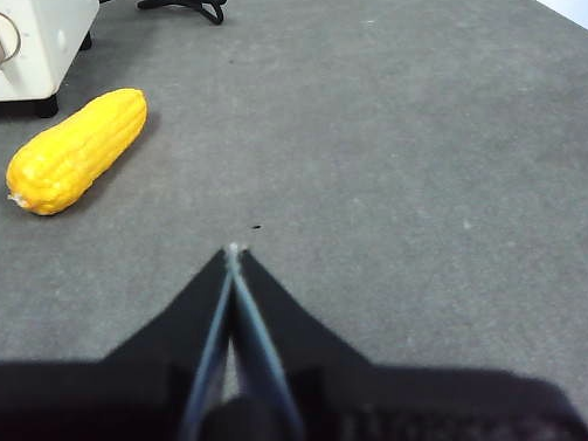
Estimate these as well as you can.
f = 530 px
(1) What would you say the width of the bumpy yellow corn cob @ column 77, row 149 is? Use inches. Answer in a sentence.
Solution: The true width of the bumpy yellow corn cob @ column 77, row 149 is 1.7in.
